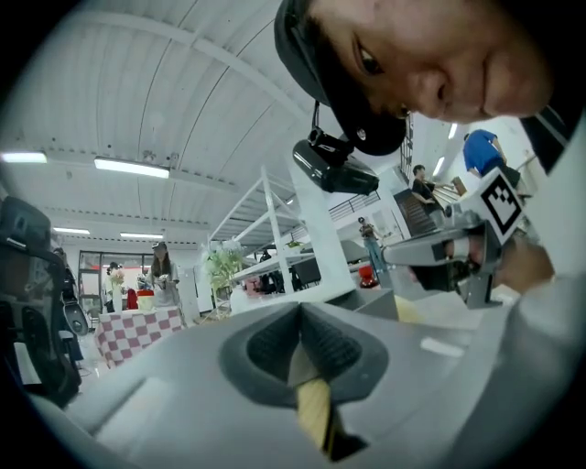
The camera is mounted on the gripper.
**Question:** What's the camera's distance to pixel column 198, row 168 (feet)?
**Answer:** 6.9 feet

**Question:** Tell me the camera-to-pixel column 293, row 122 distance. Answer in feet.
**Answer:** 6.0 feet

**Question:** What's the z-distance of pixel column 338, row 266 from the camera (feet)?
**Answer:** 4.4 feet

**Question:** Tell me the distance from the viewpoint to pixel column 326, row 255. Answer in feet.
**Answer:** 4.6 feet

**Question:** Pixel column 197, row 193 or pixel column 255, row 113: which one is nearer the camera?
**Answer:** pixel column 255, row 113

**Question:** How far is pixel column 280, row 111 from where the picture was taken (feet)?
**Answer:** 5.2 feet

